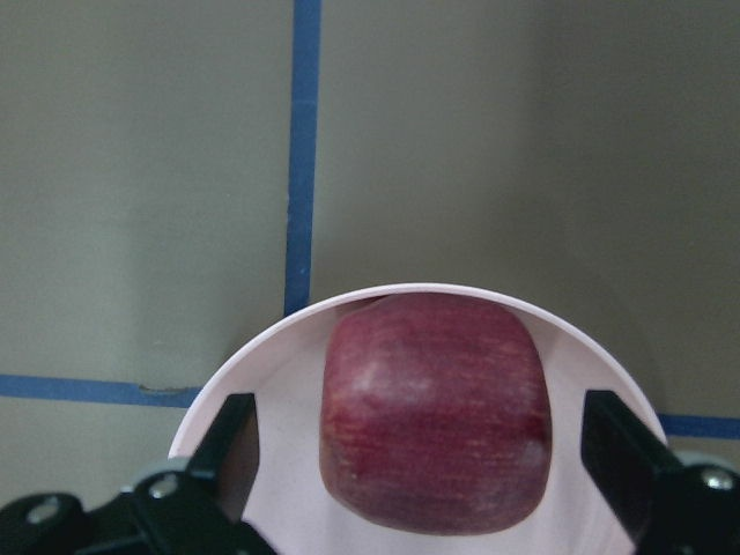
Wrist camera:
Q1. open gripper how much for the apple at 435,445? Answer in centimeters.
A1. 6.3

